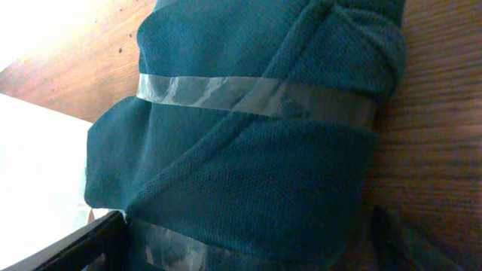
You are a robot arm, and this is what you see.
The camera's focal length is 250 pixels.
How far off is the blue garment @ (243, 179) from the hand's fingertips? approx. 1.1 in
